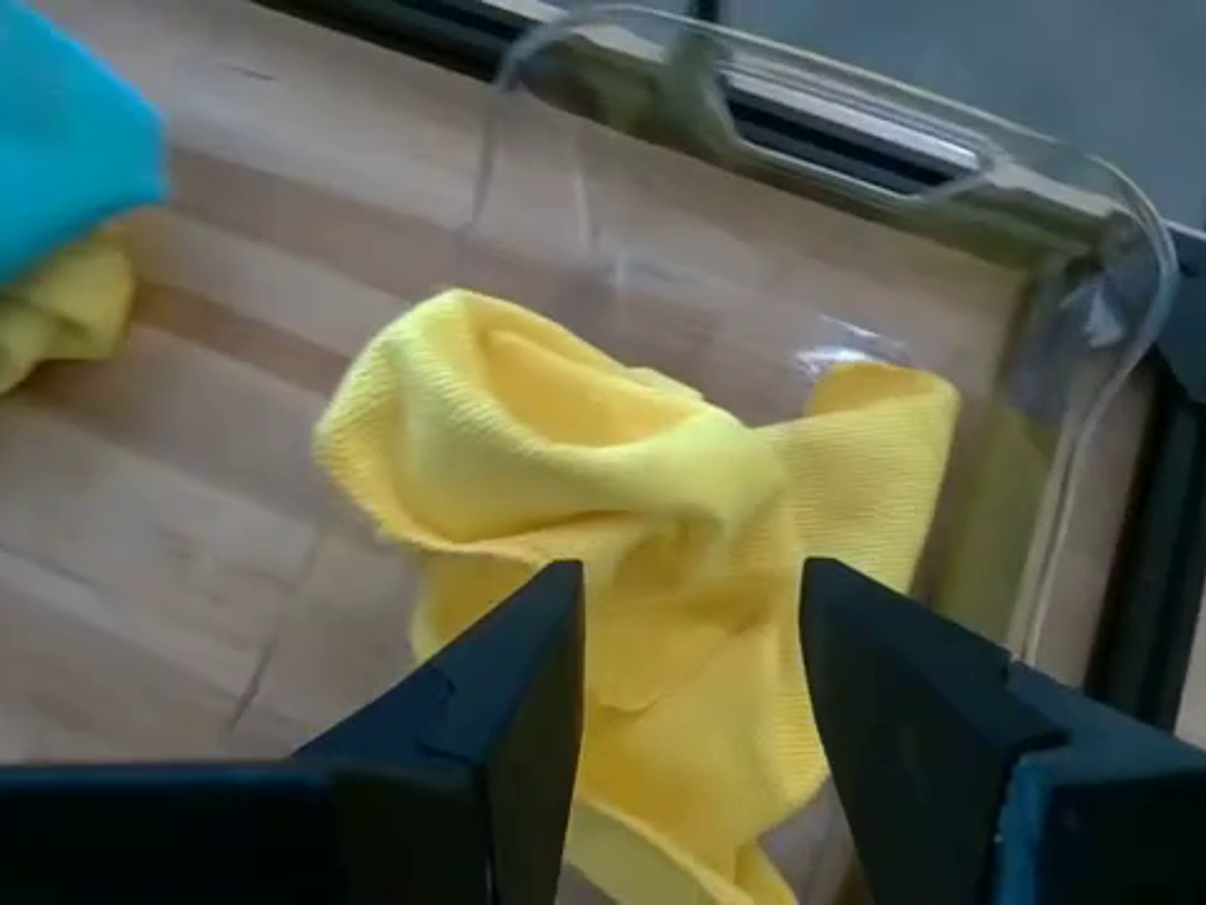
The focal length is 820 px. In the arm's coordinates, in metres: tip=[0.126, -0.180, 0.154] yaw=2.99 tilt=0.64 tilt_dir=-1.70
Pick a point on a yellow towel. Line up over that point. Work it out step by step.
Yellow towel: at (614, 539)
Where the gripper would land: (671, 648)
Offset right in the image ~ -0.014 m
Offset up in the image ~ 0.021 m
Image right, in the arm's axes = (cos(yaw), sin(yaw)) = (cos(2.99), sin(2.99)) = (-0.989, 0.151)
Image up, in the arm's axes = (-sin(yaw), cos(yaw)) = (-0.151, -0.989)
Move = offset right * image right + offset up * image up = -0.014 * (-0.989, 0.151) + 0.021 * (-0.151, -0.989) = (0.011, -0.023) m
Target = tip + move = (0.126, -0.180) + (0.011, -0.023) = (0.137, -0.203) m
Length of the move = sqrt(0.011**2 + (-0.023)**2) = 0.025 m
Already lined up (within 0.02 m)? 0.025 >= 0.02, so no
